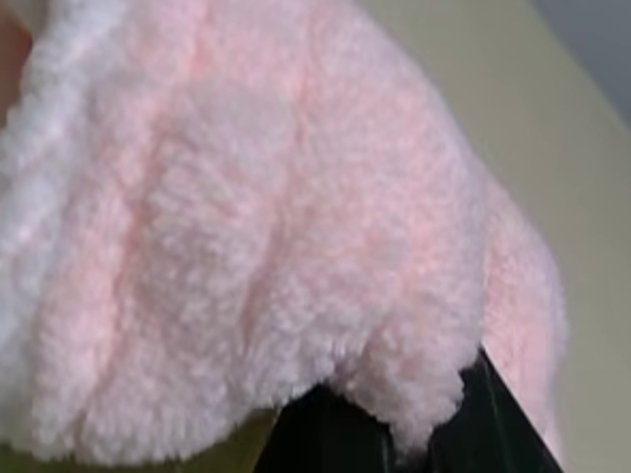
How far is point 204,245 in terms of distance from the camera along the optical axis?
0.089 m

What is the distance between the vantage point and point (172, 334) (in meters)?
0.088

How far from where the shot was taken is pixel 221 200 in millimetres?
91

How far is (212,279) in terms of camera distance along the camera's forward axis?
0.088 meters

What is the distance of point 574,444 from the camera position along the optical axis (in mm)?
494

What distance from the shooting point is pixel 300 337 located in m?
0.089

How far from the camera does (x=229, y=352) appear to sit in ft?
0.289

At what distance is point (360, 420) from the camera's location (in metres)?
0.093

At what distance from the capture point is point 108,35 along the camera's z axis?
0.308ft
